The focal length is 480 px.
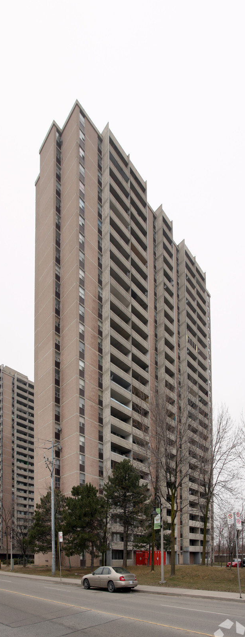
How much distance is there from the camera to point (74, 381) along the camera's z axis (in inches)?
2123

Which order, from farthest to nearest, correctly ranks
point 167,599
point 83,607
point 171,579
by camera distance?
point 171,579
point 167,599
point 83,607

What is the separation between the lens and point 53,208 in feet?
210

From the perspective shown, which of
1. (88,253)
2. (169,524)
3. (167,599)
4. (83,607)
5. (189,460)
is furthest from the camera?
(88,253)

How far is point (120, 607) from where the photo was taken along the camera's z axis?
15.1 meters

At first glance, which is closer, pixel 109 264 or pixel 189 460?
pixel 189 460

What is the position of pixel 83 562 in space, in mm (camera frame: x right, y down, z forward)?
(-3918, 24729, 48798)

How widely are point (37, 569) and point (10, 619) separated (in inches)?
1387

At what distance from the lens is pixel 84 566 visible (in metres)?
47.1

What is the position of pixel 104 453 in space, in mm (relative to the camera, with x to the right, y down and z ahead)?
(-2029, 15182, 54239)

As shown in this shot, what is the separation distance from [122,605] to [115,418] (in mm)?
39820

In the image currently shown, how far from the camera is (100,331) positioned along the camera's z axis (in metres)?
58.7

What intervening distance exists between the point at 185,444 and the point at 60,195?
43.5 meters

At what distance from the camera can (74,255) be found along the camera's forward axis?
58.4 m

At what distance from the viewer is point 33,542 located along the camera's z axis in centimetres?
4076

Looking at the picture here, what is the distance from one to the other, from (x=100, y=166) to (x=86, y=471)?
40.3 meters

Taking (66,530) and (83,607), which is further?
(66,530)

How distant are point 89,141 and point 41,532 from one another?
4819cm

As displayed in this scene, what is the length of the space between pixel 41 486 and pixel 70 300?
72.2 feet

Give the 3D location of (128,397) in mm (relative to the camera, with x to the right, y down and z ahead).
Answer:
(710, 9715, 59585)

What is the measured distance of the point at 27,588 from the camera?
22450 mm

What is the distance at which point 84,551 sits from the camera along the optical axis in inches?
1448

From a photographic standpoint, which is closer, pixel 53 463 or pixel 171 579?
pixel 171 579
